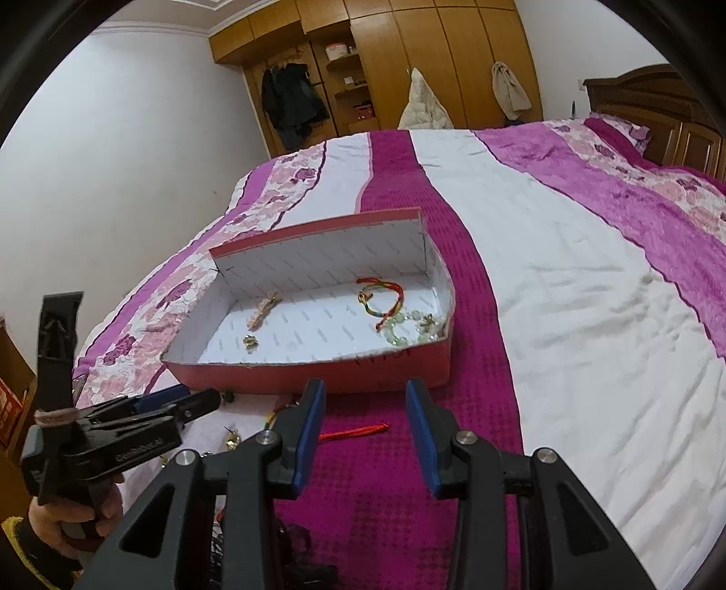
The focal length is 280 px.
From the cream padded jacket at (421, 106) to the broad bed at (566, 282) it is 233 centimeters.
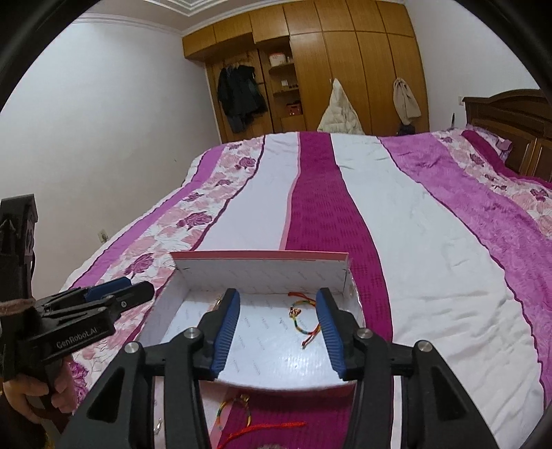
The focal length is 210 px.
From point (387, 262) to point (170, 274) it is 42 centimeters.
